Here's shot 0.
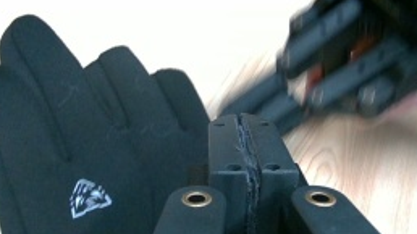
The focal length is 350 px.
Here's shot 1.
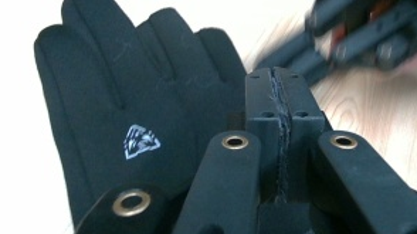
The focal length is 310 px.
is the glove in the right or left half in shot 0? left
